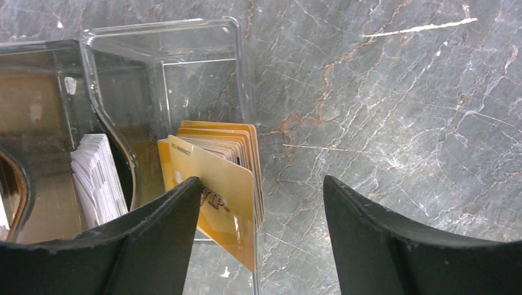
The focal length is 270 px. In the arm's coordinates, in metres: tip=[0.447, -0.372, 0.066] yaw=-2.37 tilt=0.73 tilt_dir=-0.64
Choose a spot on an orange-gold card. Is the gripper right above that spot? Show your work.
Orange-gold card: at (225, 221)
Spot straight below the gripper: (261, 181)
Gap right in the picture: about -0.017 m
Gap up in the picture: about -0.018 m
Picture right, in the arm's axes = (cos(yaw), sin(yaw)) = (cos(-2.37), sin(-2.37)) = (-0.717, -0.697)
Picture up, in the arm's axes = (-sin(yaw), cos(yaw)) = (0.697, -0.717)
Move = gap right * picture right + gap up * picture up = -0.017 * (-0.717, -0.697) + (-0.018) * (0.697, -0.717) = (0.000, 0.025) m
Goal = tip + move = (0.447, -0.372) + (0.000, 0.025) = (0.447, -0.347) m
Distance to move = sqrt(0.000^2 + 0.025^2) = 0.025 m
Lined up (within 0.02 m)? 0.025 >= 0.02, so no
